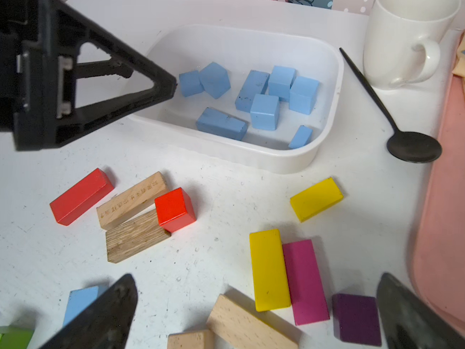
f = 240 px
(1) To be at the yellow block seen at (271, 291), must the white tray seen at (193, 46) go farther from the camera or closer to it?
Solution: closer
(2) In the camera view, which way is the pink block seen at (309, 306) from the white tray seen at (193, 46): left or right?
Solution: right
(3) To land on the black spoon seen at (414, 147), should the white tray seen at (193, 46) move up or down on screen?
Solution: down
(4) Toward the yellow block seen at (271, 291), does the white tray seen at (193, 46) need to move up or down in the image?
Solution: down
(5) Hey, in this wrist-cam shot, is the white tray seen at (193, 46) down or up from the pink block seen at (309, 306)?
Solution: up
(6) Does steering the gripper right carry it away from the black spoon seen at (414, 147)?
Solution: no
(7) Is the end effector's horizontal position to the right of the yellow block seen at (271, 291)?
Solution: no
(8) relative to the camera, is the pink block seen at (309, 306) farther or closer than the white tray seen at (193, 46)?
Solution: closer
